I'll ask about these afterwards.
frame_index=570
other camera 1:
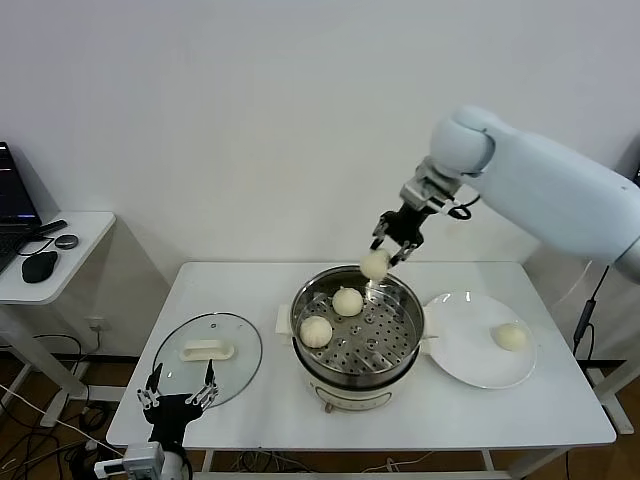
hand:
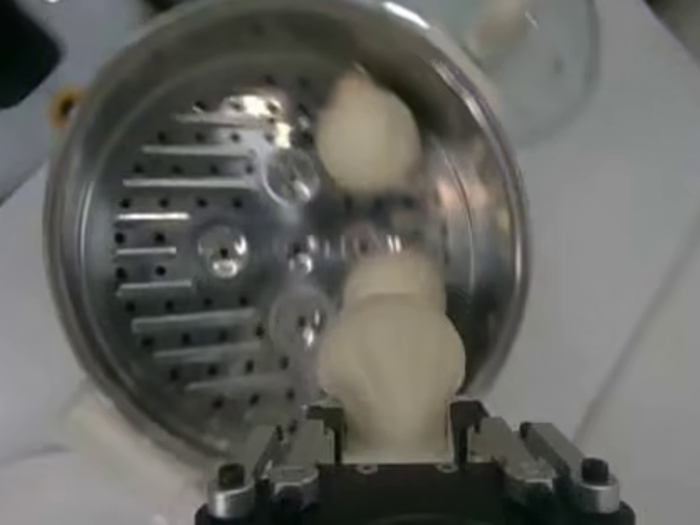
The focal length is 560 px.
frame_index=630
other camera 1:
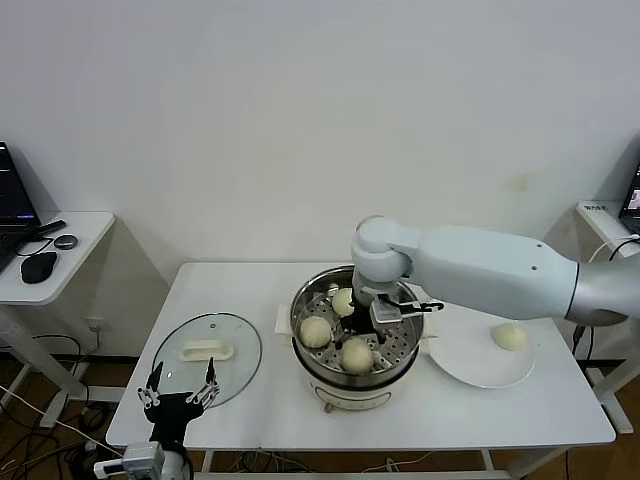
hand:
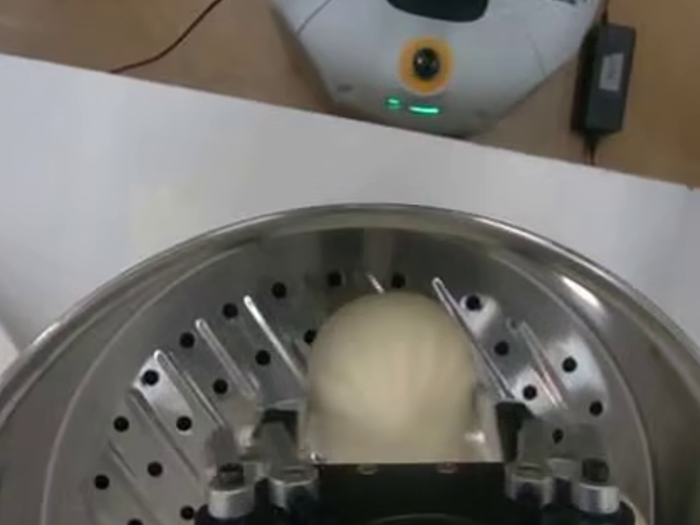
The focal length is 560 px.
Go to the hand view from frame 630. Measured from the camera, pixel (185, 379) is 24 centimetres away.
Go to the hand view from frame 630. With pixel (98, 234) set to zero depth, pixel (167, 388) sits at -14 centimetres.
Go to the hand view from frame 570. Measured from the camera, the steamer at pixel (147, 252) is 38 centimetres away.
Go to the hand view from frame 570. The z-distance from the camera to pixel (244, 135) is 40 centimetres.
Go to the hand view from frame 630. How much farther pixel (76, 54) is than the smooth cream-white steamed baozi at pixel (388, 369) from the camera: 89 centimetres.
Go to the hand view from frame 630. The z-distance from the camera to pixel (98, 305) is 17 centimetres.
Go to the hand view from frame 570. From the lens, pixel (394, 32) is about 36 centimetres away.
